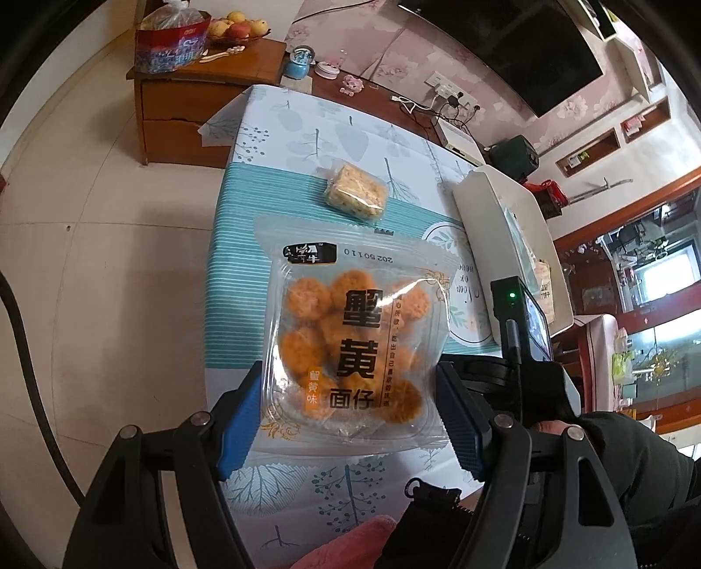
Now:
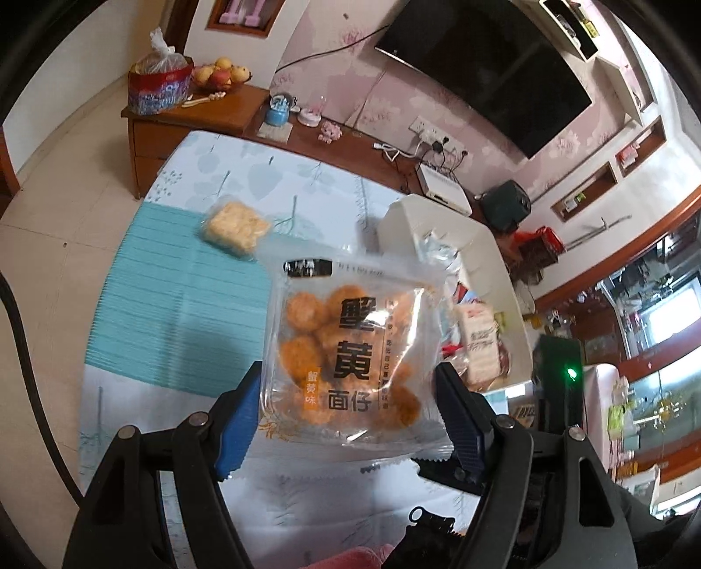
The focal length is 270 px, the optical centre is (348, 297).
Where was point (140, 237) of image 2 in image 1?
[245, 202]
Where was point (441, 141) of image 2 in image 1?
[456, 96]
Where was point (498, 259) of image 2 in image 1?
[541, 219]
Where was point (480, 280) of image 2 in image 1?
[528, 237]
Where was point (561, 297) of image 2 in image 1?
[563, 247]
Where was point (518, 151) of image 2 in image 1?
[528, 109]
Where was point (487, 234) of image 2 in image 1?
[530, 197]
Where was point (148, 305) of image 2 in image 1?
hidden
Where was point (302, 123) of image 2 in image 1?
[320, 76]
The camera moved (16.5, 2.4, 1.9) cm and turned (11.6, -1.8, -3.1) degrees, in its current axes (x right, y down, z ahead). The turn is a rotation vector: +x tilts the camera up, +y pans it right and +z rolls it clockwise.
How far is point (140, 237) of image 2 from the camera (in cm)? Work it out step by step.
In image 1: (245, 202)
Lens distortion: too large to triangulate
Depth ≈ 26.1 cm
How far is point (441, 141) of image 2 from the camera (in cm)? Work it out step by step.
In image 1: (456, 96)
Lens distortion: too large to triangulate
Depth ≈ 122.2 cm
